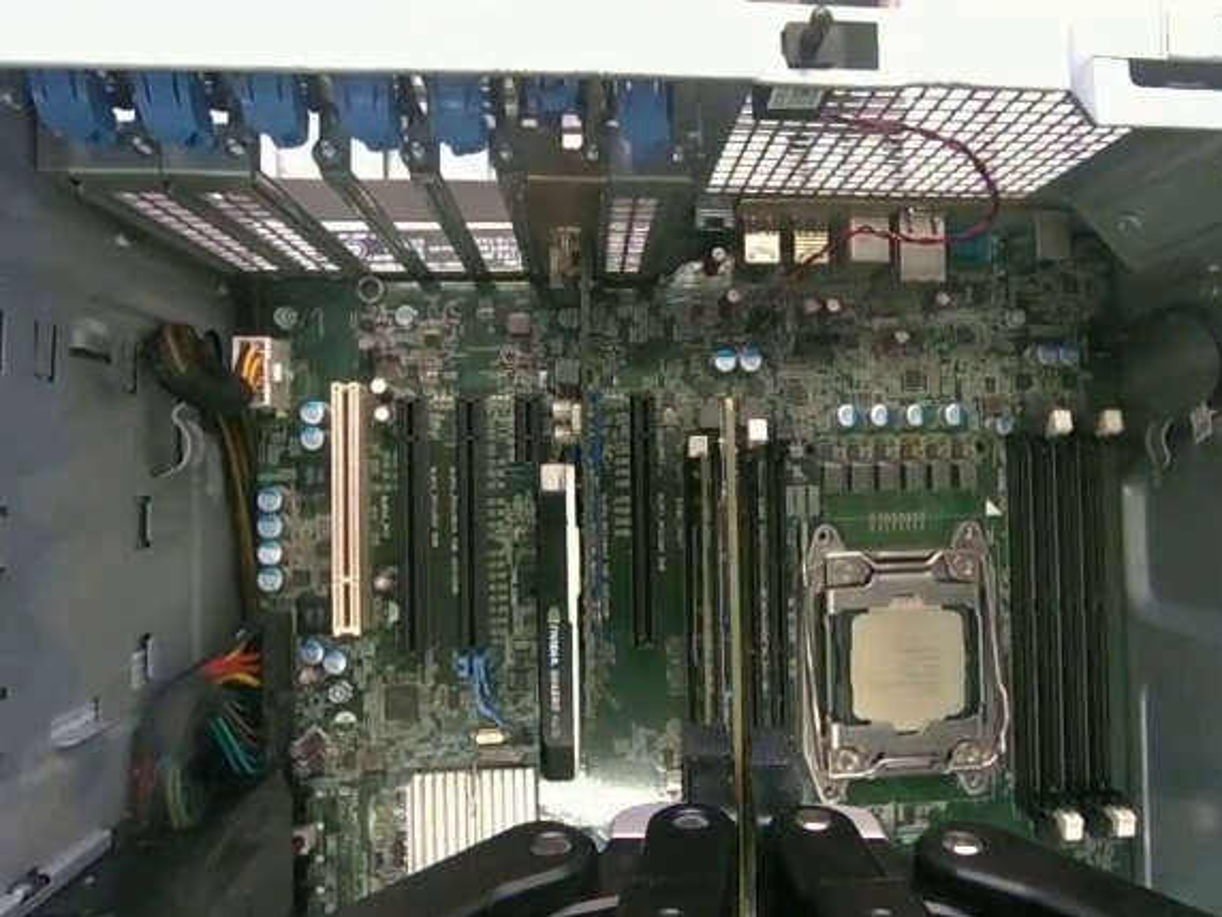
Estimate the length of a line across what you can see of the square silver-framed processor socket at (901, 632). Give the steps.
Actual size ≈ 8.2 cm
Edge pixels: (899, 551), (907, 773)
Size in pixels = sqrt((907 - 899)^2 + (773 - 551)^2) = 222 px
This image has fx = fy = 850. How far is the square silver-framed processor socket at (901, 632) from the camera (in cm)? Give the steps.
Depth = focal length * actual size / size in pixels = 850 * 8.2 / 222 = 31.4 cm
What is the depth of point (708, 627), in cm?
30.8
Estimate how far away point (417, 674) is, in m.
0.30
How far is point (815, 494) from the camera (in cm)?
31.6
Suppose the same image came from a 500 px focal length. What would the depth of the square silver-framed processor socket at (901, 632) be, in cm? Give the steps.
Depth = focal length * actual size / size in pixels = 500 * 8.2 / 222 = 18.5 cm
